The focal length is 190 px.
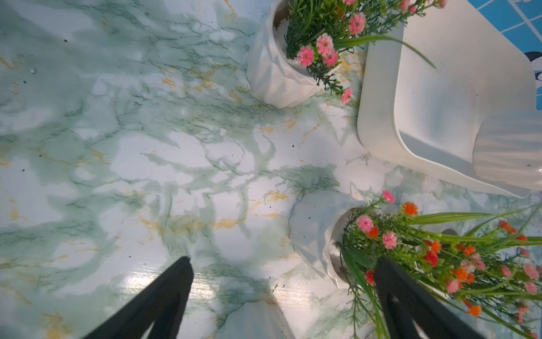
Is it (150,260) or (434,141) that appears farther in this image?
(434,141)

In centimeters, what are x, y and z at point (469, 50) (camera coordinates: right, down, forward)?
(37.3, -20.0, 37.1)

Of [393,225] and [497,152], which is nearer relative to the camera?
[393,225]

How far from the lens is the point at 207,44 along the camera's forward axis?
22.4cm

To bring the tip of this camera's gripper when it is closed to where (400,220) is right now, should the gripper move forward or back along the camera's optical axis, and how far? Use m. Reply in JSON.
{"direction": "forward", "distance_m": 0.054}

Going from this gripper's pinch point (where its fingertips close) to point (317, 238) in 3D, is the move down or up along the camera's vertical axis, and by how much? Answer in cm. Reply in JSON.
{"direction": "down", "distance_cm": 2.3}

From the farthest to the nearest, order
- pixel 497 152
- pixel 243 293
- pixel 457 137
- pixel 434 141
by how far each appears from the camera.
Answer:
pixel 457 137 > pixel 434 141 > pixel 497 152 > pixel 243 293

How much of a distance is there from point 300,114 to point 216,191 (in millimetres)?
146

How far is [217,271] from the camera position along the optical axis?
0.217 meters

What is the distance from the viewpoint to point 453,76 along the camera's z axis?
40.5cm

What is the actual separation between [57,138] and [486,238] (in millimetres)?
415

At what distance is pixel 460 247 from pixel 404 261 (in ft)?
0.227

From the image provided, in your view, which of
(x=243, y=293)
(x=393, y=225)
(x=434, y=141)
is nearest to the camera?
(x=393, y=225)

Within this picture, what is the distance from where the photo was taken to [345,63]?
29.7 centimetres

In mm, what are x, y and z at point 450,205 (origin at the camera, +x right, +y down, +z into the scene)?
(344, 87, 382)

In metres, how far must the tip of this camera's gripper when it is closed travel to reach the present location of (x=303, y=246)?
0.125

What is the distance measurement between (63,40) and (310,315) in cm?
39.7

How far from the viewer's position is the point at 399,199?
331 millimetres

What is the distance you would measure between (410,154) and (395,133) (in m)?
0.035

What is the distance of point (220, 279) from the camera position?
21.8 cm

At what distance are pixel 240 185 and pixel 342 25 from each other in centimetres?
17.9

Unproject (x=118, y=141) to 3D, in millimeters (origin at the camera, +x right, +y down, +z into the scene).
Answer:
(-162, -17, 189)

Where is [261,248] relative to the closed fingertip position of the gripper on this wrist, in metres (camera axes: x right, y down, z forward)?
(-0.023, 0.054, 0.142)

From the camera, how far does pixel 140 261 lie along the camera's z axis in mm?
191

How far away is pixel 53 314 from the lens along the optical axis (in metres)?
0.167

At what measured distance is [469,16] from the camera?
0.312 meters

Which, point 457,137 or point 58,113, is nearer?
point 58,113
